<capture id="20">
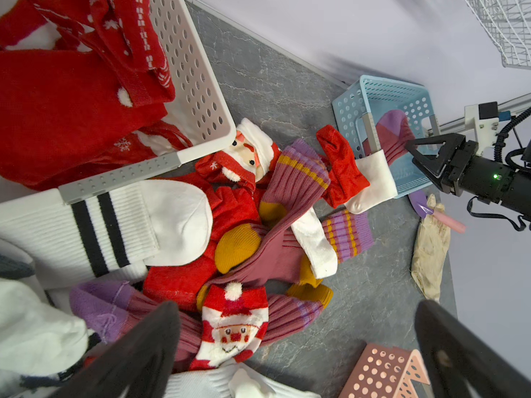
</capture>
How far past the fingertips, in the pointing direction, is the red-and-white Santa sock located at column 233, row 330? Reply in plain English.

Approximately 97 mm.

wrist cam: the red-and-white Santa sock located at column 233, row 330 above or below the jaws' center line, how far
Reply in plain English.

Should be 158 mm down.

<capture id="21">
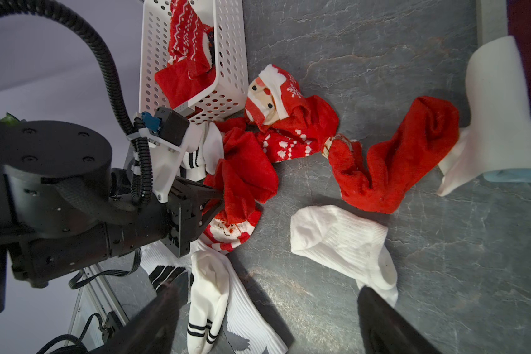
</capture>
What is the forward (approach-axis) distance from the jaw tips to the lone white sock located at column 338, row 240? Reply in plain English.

The lone white sock located at column 338, row 240 is 117 mm ahead.

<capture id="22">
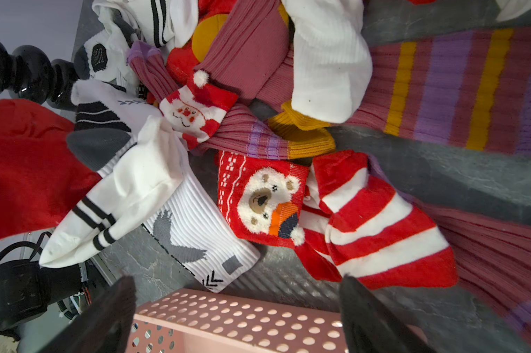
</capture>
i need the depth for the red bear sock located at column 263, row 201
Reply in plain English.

Close to 220 mm.

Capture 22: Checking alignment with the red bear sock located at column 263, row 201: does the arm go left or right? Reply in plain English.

Looks like right.

